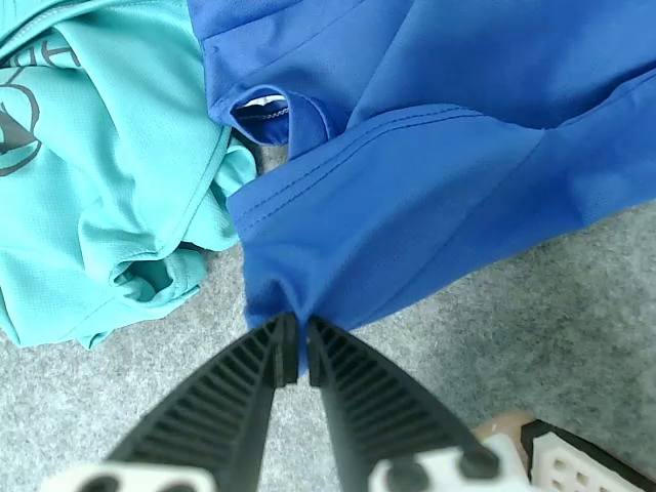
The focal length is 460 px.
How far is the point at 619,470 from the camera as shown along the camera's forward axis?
20.8cm

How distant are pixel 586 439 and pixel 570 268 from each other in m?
0.079

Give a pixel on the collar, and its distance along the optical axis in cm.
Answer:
(35, 23), 20.8 cm

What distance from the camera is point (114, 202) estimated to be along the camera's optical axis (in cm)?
21.3

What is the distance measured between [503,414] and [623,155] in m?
0.125

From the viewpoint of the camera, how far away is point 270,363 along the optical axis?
0.365 feet

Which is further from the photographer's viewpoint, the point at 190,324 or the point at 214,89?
the point at 190,324

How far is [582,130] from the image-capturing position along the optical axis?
6.96 inches

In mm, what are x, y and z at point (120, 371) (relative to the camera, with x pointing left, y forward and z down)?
(116, 262, 70)

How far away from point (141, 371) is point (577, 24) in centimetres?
26.6

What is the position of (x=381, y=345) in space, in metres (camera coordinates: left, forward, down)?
(-0.028, 0.229, 0.049)

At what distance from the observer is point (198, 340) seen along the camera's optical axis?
25.0 cm

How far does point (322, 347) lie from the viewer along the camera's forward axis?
4.56 inches

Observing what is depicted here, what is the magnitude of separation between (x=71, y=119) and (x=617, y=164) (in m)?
0.229

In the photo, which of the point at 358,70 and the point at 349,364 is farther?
the point at 358,70

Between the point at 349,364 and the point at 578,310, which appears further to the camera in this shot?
the point at 578,310

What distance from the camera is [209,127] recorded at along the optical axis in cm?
21.4

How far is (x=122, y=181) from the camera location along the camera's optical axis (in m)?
0.213
